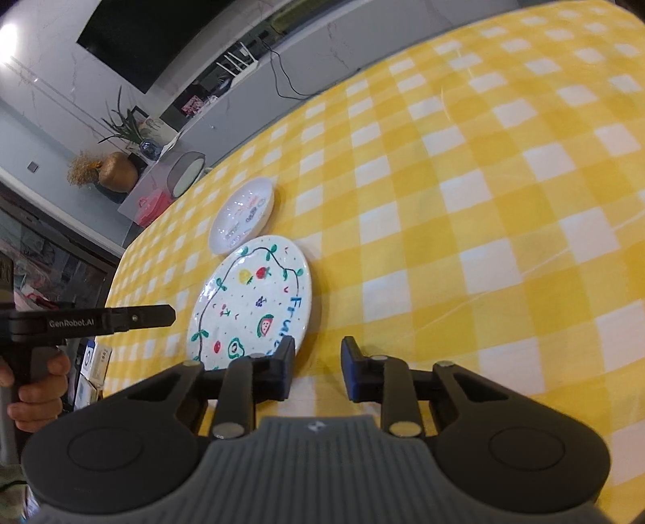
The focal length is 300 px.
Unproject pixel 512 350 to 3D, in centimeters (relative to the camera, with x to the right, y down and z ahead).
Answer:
(8.9, 3.6, 11.4)

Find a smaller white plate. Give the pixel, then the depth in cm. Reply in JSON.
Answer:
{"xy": [242, 215], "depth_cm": 31.2}

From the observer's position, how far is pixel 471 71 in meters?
0.207

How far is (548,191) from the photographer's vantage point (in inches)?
5.10

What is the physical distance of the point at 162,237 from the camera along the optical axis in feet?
1.570

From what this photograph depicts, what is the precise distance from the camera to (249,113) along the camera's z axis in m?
1.450

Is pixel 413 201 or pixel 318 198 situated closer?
pixel 413 201

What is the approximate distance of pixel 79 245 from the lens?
199.8cm

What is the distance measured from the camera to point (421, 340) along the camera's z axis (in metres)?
0.145

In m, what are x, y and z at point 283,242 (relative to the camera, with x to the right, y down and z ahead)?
(-0.026, -0.023, 0.229)

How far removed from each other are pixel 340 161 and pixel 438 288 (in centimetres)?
15.6

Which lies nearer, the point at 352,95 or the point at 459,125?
the point at 459,125

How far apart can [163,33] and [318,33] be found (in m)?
0.872

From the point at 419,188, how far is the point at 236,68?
5.534ft

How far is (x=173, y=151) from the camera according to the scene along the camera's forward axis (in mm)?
1651

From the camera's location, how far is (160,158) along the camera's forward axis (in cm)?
167.8

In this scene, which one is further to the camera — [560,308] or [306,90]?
[306,90]

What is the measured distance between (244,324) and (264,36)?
167.4 centimetres
